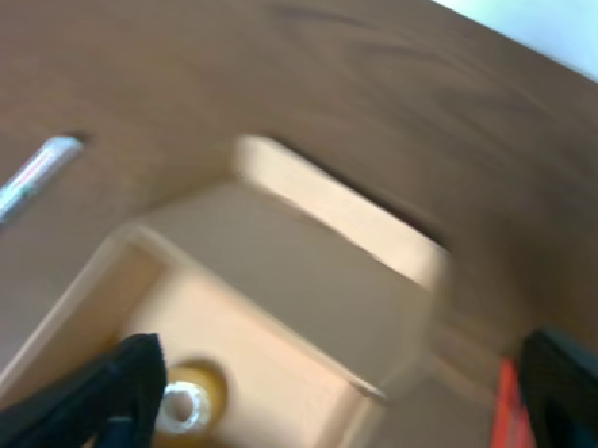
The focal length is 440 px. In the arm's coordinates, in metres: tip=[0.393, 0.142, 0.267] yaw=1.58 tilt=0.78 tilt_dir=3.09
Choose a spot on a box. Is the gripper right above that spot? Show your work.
Box: pixel (279, 279)
Going straight down, the gripper lands at: (320, 366)
Gap right in the image ≈ -0.029 m
Gap up in the image ≈ 0.056 m
Image right, in the arm's axes = (cos(yaw), sin(yaw)) = (cos(1.58), sin(1.58)) = (-0.009, 1.000)
Image up, in the arm's axes = (-sin(yaw), cos(yaw)) = (-1.000, -0.009)
Move = gap right * image right + gap up * image up = -0.029 * (-0.009, 1.000) + 0.056 * (-1.000, -0.009) = (-0.056, -0.030) m
Target = tip + move = (0.393, 0.142) + (-0.056, -0.030) = (0.337, 0.112) m
Length of the move = sqrt((-0.056)^2 + (-0.030)^2) = 0.064 m
Lined up (within 0.02 m)? 0.064 >= 0.02, so no
